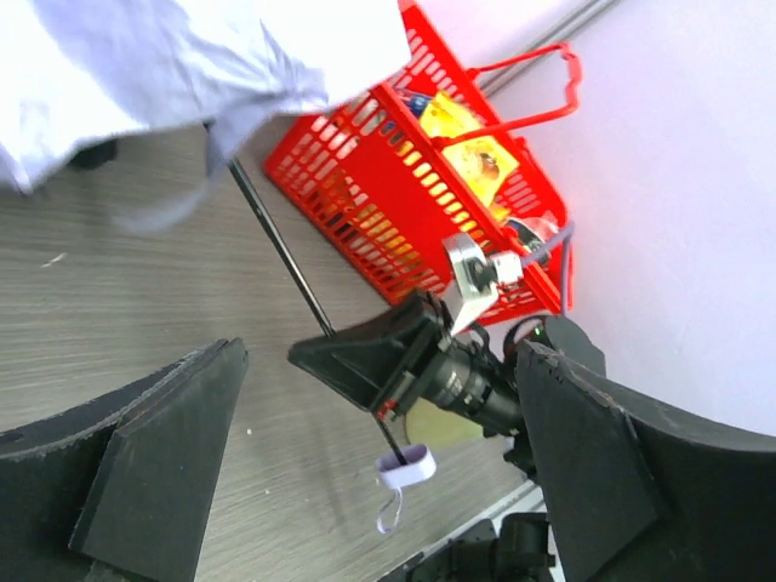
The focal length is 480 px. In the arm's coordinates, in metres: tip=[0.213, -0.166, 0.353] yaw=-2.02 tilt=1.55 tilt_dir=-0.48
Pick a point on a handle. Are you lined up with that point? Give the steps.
Handle: at (406, 461)
Spot straight below the gripper: (45, 524)
Offset right in the image: about 0.232 m
Offset up in the image: about 0.066 m
Image right, in the arm's axes = (cos(yaw), sin(yaw)) = (cos(-2.02), sin(-2.02)) = (-0.434, -0.901)
Image up, in the arm's axes = (-sin(yaw), cos(yaw)) = (0.901, -0.434)
Move = offset right * image right + offset up * image up = 0.232 * (-0.434, -0.901) + 0.066 * (0.901, -0.434) = (-0.041, -0.238) m
Goal = tip + move = (0.213, -0.166) + (-0.041, -0.238) = (0.172, -0.404) m
Distance to move = sqrt((-0.041)^2 + (-0.238)^2) = 0.242 m
Lined up (within 0.02 m)? 0.242 >= 0.02, so no
